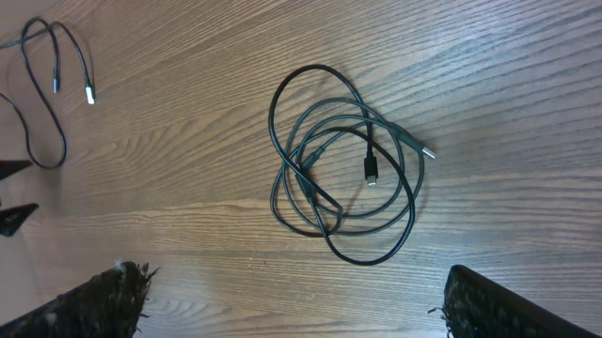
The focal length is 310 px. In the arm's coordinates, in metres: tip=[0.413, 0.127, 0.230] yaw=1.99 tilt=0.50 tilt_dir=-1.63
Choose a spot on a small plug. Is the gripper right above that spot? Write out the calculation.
Small plug: pixel (371, 164)
Where the gripper would land: (403, 160)
Gap right in the image ≈ -0.030 m
Gap up in the image ≈ -0.005 m
Image right, in the arm's axes = (cos(yaw), sin(yaw)) = (cos(1.99), sin(1.99)) = (-0.407, 0.913)
Image up, in the arm's axes = (-sin(yaw), cos(yaw)) = (-0.913, -0.407)
Move = gap right * image right + gap up * image up = -0.030 * (-0.407, 0.913) + (-0.005) * (-0.913, -0.407) = (0.017, -0.025) m
Goal = tip + move = (0.413, 0.127) + (0.017, -0.025) = (0.430, 0.102) m
Distance to move = sqrt(0.017^2 + (-0.025)^2) = 0.030 m
Lined up (within 0.02 m)? 0.030 >= 0.02, so no
